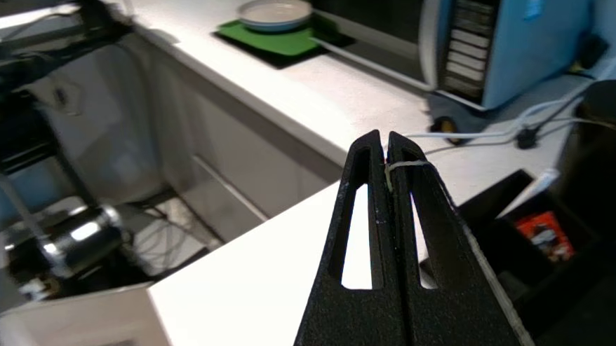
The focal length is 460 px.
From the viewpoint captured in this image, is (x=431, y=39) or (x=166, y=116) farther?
(x=166, y=116)

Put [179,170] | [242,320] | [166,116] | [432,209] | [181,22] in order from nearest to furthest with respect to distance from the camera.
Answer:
[432,209], [242,320], [181,22], [166,116], [179,170]

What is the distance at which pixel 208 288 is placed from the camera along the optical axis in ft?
1.80

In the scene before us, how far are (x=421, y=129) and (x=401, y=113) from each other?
0.07 m

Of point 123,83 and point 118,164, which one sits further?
point 118,164

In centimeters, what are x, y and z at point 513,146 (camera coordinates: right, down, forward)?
(34.2, -4.5, 73.4)

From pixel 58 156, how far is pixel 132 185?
0.62 meters

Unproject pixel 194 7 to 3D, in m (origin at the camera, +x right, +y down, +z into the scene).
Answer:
(-0.337, -0.499, 1.406)

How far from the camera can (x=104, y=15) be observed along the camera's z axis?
1320 mm

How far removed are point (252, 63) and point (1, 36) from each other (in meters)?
0.61

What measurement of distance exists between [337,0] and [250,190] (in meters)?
0.56

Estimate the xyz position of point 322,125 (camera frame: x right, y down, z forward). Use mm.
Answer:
(28, -87, 830)

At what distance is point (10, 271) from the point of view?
141.0cm

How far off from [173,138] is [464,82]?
1143 mm

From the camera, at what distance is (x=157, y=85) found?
152.1 centimetres

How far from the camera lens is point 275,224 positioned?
62.7cm

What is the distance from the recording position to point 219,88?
44.23 inches

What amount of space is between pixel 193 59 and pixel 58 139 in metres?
0.45

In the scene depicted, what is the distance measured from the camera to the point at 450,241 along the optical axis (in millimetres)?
93

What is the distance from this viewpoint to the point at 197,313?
0.52 m

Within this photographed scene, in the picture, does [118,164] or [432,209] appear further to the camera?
[118,164]

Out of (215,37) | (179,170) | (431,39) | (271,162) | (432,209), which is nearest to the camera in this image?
(432,209)

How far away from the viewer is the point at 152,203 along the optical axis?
6.333ft
